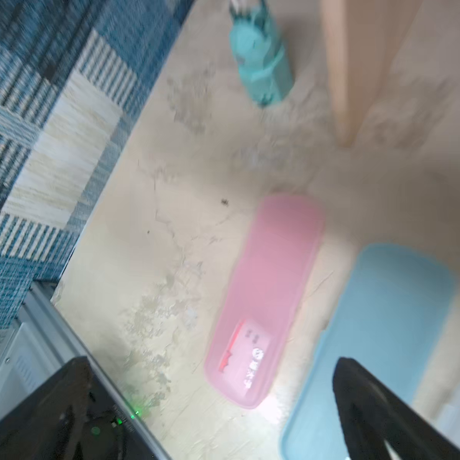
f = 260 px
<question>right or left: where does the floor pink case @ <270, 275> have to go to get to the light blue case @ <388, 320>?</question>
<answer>right</answer>
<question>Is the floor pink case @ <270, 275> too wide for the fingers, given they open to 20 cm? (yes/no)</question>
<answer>no</answer>
